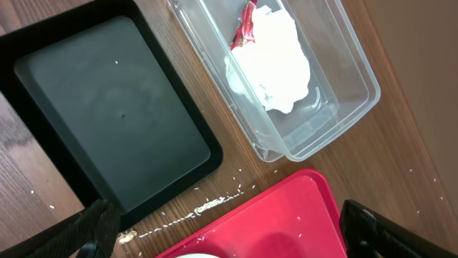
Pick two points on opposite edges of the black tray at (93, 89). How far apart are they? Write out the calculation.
Real span ≈ 27.7 cm
Opposite edges: (48, 18), (170, 199)
Apparent span = √((170 − 48)² + (199 − 18)²) = 218 px
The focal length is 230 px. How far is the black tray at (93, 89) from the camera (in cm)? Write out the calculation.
Distance from the camera = focal length × real span ÷ apparent span = 230 × 27.7 ÷ 218 = 29.2 cm
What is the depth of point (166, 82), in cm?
35.0
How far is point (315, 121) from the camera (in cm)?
42.1
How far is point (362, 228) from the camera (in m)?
0.079
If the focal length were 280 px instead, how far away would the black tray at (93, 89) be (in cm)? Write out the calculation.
Distance from the camera = focal length × real span ÷ apparent span = 280 × 27.7 ÷ 218 = 35.6 cm
